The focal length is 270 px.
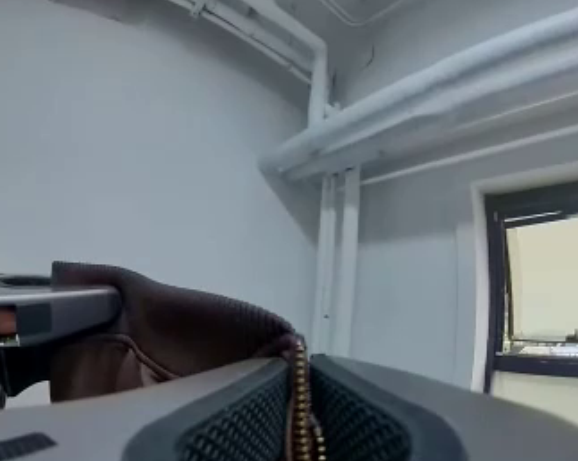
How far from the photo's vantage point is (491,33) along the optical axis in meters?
1.009

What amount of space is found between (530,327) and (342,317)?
1142mm

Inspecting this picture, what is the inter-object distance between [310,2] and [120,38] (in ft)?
4.414

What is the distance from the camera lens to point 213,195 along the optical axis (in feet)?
5.171

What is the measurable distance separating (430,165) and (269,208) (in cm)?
103.9

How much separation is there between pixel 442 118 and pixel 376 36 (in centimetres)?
114.0

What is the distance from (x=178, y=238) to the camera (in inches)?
55.96

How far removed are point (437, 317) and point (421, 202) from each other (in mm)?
618

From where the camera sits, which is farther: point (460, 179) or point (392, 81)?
point (392, 81)

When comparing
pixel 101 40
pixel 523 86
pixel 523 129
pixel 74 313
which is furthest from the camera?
pixel 101 40

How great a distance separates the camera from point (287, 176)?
6.140 ft

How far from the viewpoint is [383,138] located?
124.6 cm

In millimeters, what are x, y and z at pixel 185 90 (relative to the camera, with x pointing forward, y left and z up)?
(1511, 647, 867)

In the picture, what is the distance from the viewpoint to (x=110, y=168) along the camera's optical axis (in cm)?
123.3

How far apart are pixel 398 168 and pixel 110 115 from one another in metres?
1.670

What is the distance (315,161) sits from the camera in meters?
1.636

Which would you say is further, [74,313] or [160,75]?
[160,75]

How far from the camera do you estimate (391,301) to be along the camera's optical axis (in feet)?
4.770

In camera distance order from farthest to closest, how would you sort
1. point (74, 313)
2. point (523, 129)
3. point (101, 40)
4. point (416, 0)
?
point (416, 0)
point (101, 40)
point (523, 129)
point (74, 313)

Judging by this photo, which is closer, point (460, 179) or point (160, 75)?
point (460, 179)

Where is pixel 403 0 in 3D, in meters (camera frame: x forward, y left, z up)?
(1.395, -0.757, 1.544)

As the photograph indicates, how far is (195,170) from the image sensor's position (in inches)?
59.85

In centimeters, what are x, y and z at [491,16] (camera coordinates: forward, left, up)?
(100.5, -107.9, 115.2)
